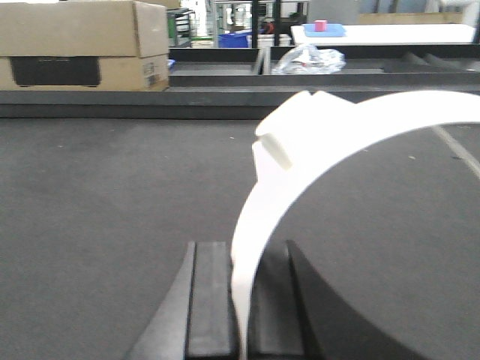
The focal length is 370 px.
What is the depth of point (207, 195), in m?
0.689
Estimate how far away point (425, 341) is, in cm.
41.8
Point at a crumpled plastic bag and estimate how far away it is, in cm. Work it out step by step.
Pixel: (307, 58)
Opposite edges: (279, 59), (343, 58)
Span in pixels = sqrt((343 - 279)^2 + (59 - 58)^2) = 64 px
Real span ≈ 28.2 cm
Depth = focal length * real span / span in pixels = 370 * 28.2 / 64 = 163.0 cm
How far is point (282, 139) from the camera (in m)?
0.102
